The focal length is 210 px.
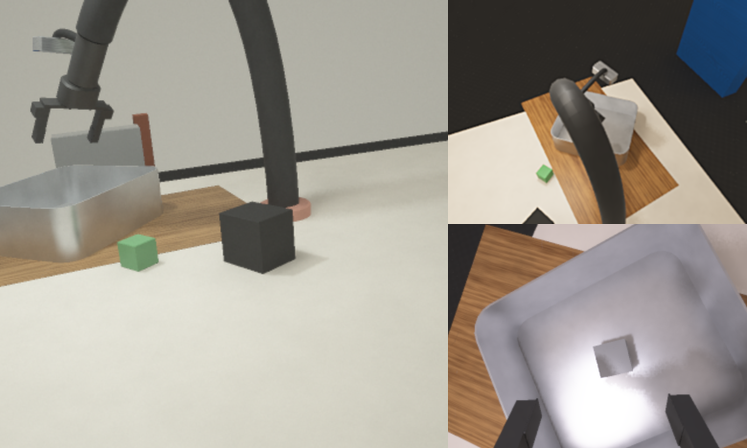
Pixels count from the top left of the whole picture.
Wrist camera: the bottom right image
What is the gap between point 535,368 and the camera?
0.311 m

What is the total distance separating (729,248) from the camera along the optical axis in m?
0.276

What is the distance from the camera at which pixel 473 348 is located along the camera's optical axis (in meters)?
0.339

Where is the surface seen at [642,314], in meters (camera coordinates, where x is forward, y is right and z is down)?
(0.287, 0.063, -0.029)

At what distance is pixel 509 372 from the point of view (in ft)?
0.880

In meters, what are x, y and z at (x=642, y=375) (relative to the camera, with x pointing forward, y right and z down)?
(0.279, 0.062, 0.055)

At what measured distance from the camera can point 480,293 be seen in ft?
1.136

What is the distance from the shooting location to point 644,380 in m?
0.278

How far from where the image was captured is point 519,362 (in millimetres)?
299

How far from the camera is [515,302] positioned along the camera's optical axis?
0.259 metres

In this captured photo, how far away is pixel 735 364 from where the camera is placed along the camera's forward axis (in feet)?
0.843

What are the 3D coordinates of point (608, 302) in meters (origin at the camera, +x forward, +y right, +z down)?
(0.299, 0.016, -0.048)
